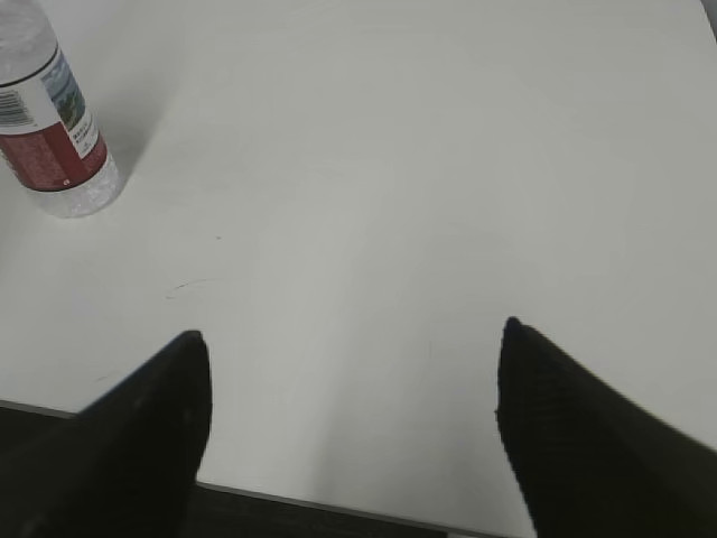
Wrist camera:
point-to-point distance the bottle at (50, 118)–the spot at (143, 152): 11 centimeters.
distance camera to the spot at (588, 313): 38 centimeters.
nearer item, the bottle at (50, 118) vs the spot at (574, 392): The spot at (574, 392).
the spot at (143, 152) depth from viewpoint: 45 centimeters.
